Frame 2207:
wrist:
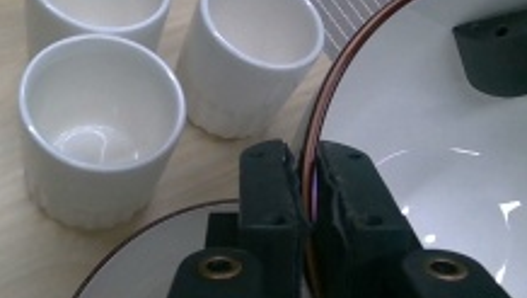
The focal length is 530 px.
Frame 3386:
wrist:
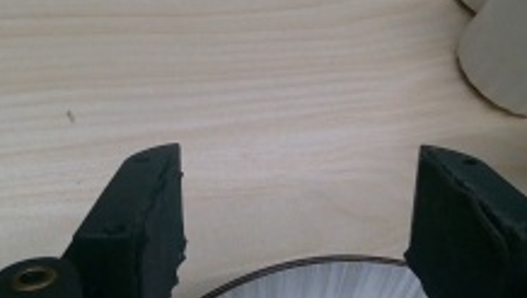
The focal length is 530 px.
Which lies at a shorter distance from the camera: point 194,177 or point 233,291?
point 233,291

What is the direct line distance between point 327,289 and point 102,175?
3.7 inches

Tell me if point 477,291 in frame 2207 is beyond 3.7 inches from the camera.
nope

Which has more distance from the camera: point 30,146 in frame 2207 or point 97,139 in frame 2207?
point 97,139 in frame 2207

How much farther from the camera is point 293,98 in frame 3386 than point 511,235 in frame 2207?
2.5 inches

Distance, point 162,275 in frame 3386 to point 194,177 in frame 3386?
4.6 inches

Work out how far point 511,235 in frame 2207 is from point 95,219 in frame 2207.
6.6 inches

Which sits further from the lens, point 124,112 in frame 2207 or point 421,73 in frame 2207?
point 124,112 in frame 2207

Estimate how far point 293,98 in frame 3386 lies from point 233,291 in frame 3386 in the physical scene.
4.5 inches

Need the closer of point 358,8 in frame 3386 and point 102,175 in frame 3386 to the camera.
point 102,175 in frame 3386

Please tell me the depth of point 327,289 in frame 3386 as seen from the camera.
6.2 inches

